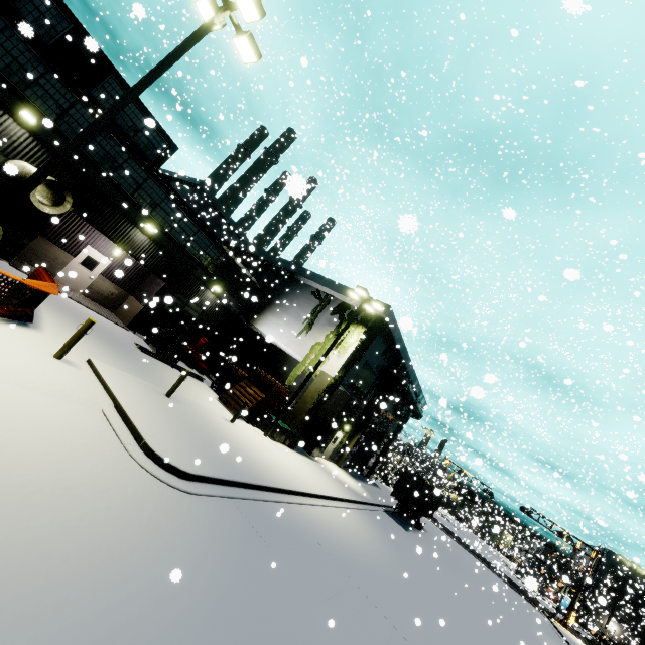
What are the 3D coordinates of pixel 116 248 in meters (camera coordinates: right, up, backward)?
(-12.04, 4.33, -18.84)

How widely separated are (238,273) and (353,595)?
19.6 m

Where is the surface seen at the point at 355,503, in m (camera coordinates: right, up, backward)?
(1.94, -10.69, -19.06)

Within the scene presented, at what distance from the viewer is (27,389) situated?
22.1 feet

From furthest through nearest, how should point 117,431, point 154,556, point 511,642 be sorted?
point 511,642, point 117,431, point 154,556

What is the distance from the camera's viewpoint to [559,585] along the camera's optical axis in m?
35.0

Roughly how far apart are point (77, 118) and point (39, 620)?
1792 cm

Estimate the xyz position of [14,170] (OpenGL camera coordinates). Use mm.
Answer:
(-4483, 2208, -4695)

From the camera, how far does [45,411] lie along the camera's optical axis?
21.2ft

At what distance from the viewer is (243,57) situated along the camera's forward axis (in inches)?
370

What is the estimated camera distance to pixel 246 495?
9.32 meters

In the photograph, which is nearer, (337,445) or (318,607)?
(318,607)

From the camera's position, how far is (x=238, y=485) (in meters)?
9.36

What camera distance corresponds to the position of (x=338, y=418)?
2309 cm

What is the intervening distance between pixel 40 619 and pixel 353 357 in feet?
59.5

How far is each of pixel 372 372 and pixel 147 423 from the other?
62.6 feet

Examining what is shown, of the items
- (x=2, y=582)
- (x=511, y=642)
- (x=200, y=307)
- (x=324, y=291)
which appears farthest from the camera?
(x=324, y=291)

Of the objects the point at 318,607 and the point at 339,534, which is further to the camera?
the point at 339,534

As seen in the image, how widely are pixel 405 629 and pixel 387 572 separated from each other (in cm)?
339

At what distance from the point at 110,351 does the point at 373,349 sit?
16.4m

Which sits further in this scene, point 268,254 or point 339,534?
point 268,254

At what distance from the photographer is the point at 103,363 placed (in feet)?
34.3

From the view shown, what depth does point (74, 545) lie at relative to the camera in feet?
13.9
